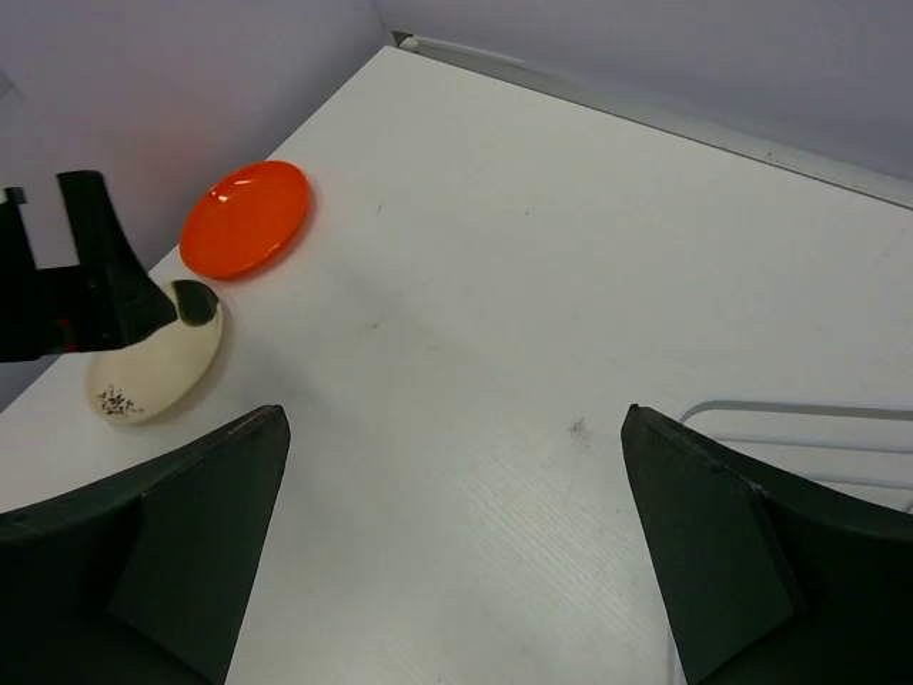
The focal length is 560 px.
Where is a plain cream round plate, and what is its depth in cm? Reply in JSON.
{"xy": [134, 381], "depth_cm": 52.1}
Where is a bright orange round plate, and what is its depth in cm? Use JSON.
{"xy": [251, 213], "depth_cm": 58.8}
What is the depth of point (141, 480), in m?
0.09
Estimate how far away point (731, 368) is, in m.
0.36
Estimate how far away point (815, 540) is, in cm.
6.8
